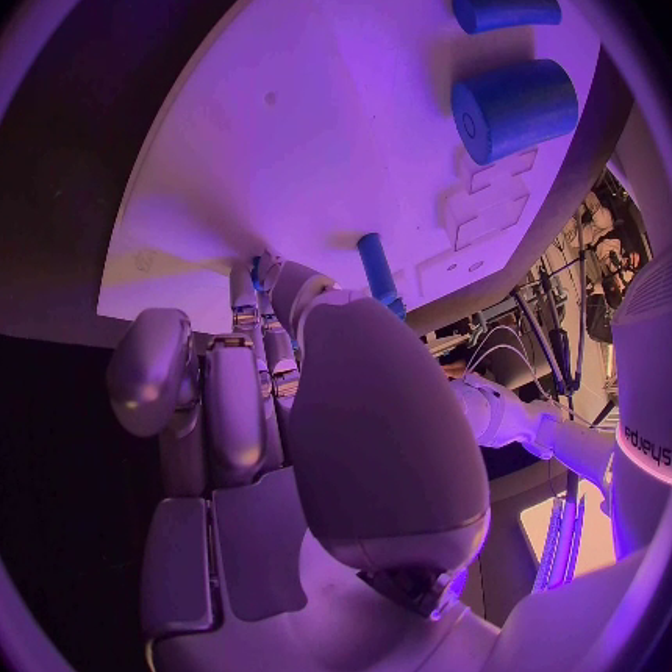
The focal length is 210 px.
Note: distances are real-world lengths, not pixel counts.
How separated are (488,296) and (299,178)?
57.3 cm

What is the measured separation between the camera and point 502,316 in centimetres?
126.0

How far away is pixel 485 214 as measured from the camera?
0.424 ft

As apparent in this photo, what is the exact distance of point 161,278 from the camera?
11.2 centimetres

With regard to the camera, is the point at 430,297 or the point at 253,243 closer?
the point at 253,243

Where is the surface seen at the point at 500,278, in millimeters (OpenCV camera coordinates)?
(355, -98, 370)

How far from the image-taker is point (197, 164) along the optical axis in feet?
0.208

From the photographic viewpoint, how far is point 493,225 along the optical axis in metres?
0.144

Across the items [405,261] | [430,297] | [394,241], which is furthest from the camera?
[430,297]

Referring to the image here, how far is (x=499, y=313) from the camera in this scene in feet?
3.973

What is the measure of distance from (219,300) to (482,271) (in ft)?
1.153

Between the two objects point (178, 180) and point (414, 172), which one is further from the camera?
point (414, 172)

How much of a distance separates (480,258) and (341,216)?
0.212 metres

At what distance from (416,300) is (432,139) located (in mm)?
239

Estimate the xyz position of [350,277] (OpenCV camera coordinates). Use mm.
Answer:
(14, -44, 194)

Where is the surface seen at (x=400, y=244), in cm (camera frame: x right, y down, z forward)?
(5.8, -6.4, 17.6)

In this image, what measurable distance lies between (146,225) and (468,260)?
293mm

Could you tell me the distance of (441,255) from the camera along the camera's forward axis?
20.8 cm

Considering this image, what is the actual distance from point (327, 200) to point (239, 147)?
0.055m

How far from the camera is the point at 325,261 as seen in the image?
0.526 feet

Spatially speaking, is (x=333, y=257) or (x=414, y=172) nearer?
(x=414, y=172)

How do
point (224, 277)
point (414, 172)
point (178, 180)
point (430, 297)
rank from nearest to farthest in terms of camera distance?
point (178, 180)
point (414, 172)
point (224, 277)
point (430, 297)

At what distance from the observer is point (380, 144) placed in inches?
3.49
